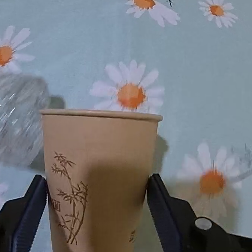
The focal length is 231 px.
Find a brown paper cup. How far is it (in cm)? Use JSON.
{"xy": [98, 179], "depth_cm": 10.1}
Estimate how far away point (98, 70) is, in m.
0.197
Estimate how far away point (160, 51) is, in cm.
19.1
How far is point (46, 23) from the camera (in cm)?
21.2
